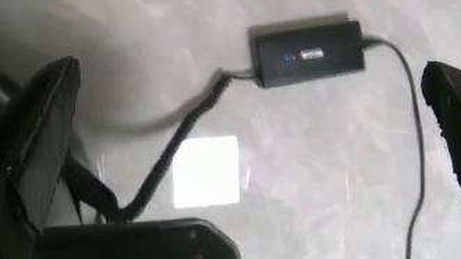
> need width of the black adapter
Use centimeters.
9.6
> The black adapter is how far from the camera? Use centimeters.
82.0
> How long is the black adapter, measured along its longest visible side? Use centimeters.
20.6
